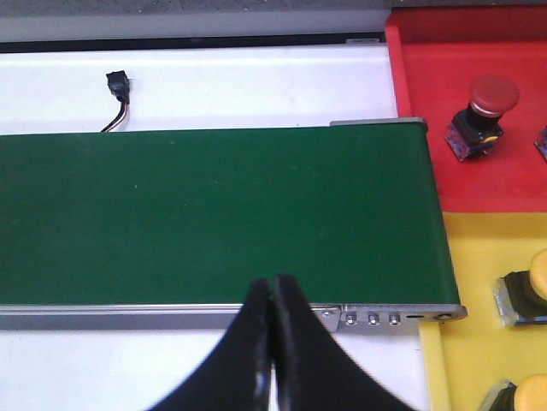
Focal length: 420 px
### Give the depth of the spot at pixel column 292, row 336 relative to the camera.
approximately 82 millimetres

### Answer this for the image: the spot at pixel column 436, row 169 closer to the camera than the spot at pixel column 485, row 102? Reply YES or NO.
NO

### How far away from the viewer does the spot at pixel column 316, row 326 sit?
approximately 86 millimetres

